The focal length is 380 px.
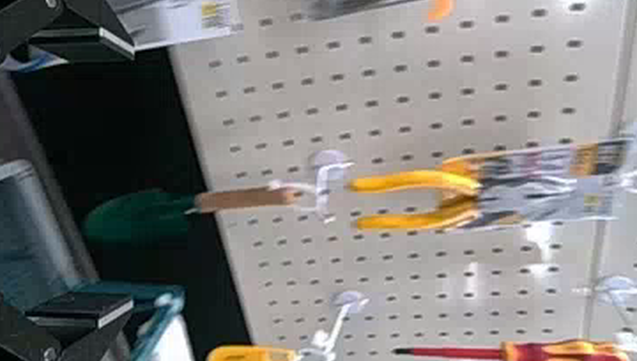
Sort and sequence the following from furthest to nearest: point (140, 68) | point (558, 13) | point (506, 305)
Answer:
1. point (506, 305)
2. point (140, 68)
3. point (558, 13)

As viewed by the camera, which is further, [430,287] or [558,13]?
[430,287]

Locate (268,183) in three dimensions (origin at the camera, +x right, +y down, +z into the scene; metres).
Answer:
(-0.055, 0.003, 0.415)

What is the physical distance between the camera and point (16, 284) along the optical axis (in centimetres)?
35.4

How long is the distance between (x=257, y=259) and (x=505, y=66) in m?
0.331

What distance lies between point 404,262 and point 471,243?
7.5 centimetres

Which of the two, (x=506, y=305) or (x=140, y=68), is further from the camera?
(x=506, y=305)

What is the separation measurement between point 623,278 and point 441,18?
0.336m

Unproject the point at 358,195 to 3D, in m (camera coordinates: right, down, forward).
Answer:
(0.042, 0.016, 0.412)

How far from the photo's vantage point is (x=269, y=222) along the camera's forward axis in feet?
1.433

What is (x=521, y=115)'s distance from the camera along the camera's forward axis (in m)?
0.360

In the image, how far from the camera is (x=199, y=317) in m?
0.513

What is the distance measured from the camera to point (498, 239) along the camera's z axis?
0.413m

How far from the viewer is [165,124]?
40.5 centimetres

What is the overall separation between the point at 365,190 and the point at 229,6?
0.168 m

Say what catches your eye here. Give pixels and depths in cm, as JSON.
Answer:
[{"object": "pliers", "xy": [423, 181], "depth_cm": 28.7}]

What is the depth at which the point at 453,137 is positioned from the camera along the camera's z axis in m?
0.375

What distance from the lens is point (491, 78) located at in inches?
13.79
